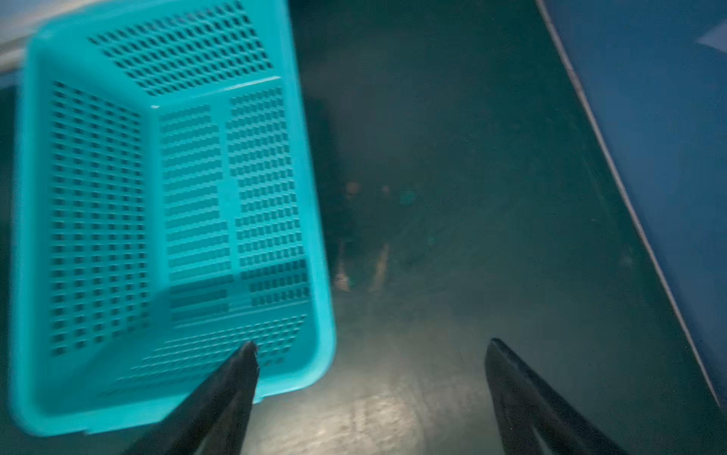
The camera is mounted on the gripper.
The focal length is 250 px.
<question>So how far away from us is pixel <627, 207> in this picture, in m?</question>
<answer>Approx. 0.284 m.</answer>
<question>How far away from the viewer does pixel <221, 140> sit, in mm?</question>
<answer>Approx. 322 mm.</answer>
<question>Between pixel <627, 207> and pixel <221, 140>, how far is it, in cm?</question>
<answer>Approx. 48.1 cm.</answer>
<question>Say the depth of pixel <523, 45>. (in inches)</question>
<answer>Approx. 12.4 in.</answer>
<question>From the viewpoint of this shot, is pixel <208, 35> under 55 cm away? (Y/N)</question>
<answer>Y.</answer>
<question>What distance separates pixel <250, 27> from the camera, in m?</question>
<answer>Approx. 0.271 m.</answer>
